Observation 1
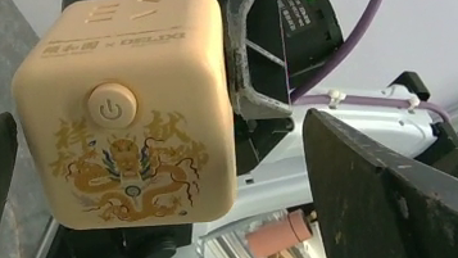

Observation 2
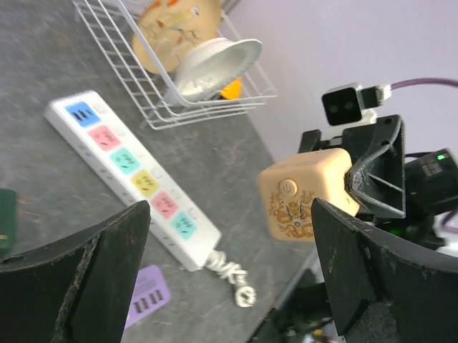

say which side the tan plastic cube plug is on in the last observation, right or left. right
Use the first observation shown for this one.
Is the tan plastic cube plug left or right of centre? left
